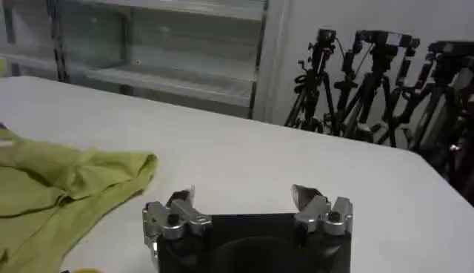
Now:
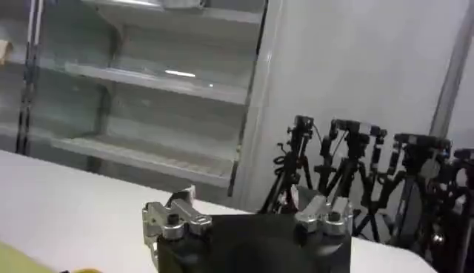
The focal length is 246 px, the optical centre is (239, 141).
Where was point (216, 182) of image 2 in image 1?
[238, 102]
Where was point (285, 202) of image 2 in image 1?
[304, 119]
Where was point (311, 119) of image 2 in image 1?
[333, 32]
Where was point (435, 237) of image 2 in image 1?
[452, 146]
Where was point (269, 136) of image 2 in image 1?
[290, 54]
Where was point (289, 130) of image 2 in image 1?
[311, 47]
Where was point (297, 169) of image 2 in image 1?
[317, 87]
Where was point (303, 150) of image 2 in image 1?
[322, 66]
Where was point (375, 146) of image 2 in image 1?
[404, 58]
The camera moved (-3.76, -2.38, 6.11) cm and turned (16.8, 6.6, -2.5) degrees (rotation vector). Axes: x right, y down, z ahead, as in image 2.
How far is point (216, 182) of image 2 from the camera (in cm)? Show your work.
In image 1: (238, 102)
Lens distortion: small
With the camera's turn undone = (238, 102) rotated by (-16.8, -6.6, 2.5) degrees = (210, 174)
Disparity in y = 174 - 182 = -8 px, too small to triangulate
Depth by eye ≈ 105.0 cm
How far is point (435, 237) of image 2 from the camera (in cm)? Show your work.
In image 1: (452, 146)
Lens distortion: small
With the camera's turn undone = (452, 146) rotated by (-16.8, -6.6, 2.5) degrees = (414, 226)
Disparity in x = 414 - 435 = -21 px
Pixels from centre = 414 - 239 = 175 px
Depth = (focal length * move right - pixels from centre * move ahead) / disparity = (246 * (-3.76) - 175 * 6.11) / (-21) = (-924.96 - 1069.25) / (-21) = -1994.21 / (-21) = 95.0 cm
